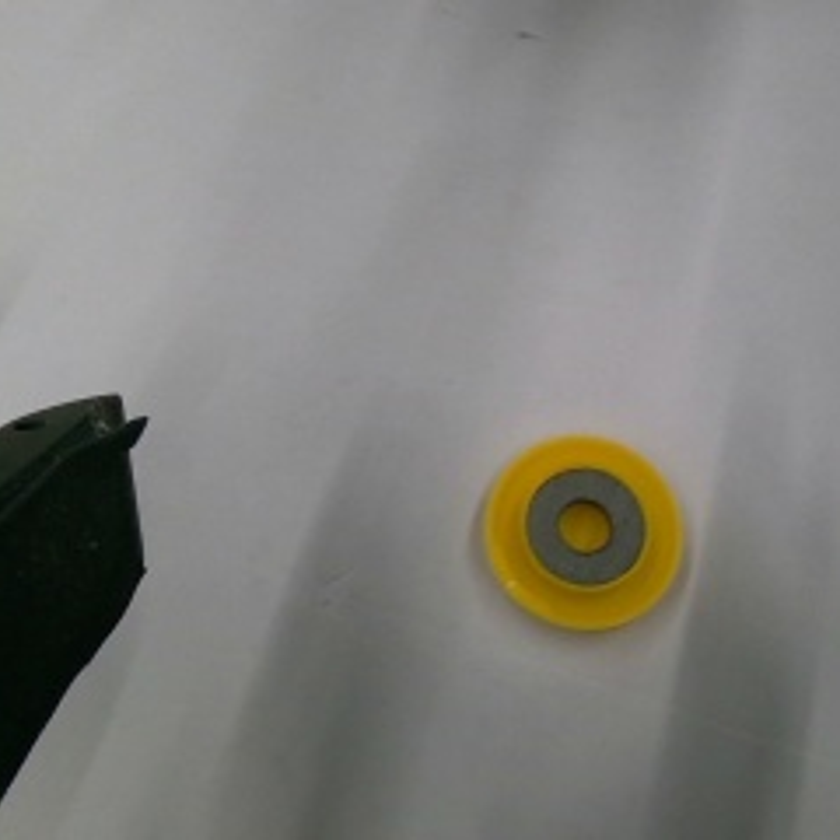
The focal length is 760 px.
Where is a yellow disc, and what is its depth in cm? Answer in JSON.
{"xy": [582, 607], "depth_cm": 11.0}
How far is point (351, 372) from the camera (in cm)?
13.3
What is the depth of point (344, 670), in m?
0.115
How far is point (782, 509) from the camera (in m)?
0.120
